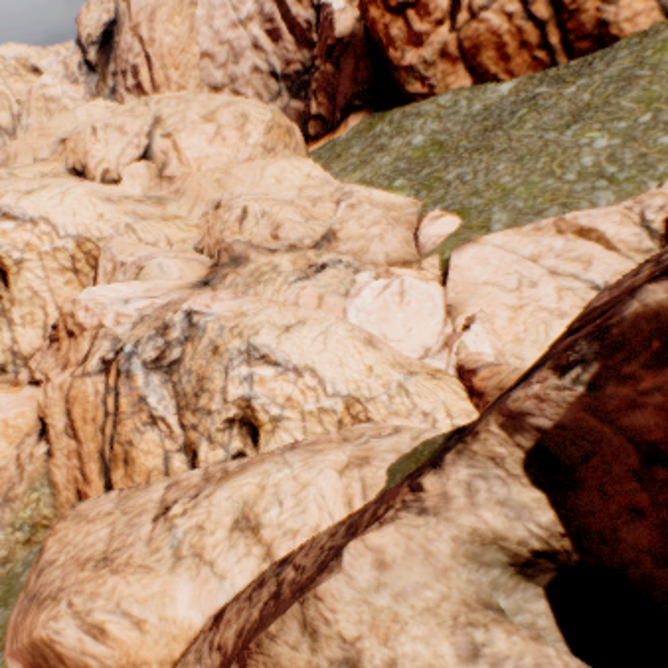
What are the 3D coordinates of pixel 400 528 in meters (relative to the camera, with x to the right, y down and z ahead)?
(0.36, 1.13, 3.70)

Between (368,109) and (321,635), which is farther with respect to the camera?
(368,109)

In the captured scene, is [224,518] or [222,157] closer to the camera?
[224,518]

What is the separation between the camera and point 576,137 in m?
39.3

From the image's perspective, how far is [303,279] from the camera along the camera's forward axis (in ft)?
93.5

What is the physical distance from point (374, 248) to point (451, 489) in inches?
1261

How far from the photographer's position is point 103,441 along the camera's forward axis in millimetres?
23975

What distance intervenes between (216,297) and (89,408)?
22.6 feet

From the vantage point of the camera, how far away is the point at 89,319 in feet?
89.3

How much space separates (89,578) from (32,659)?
4.42ft

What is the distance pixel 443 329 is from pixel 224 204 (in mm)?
20799

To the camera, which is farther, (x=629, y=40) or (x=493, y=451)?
(x=629, y=40)

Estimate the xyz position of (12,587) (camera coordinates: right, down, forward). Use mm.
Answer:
(-13039, 10302, 23699)

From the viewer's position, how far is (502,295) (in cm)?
2907

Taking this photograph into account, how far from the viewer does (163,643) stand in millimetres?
5647

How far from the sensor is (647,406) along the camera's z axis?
3478mm

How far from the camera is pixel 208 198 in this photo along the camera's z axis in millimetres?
46040

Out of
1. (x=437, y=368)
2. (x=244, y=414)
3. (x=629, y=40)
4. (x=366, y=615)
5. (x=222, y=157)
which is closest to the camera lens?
(x=366, y=615)

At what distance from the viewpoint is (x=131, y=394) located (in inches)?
912

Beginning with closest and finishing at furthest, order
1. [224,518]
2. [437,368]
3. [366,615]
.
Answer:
[366,615]
[224,518]
[437,368]

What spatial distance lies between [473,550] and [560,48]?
54.1 metres

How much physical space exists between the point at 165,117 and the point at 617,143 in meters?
36.9

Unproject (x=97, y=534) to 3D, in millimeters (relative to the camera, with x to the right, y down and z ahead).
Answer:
(-2851, 2412, 7186)
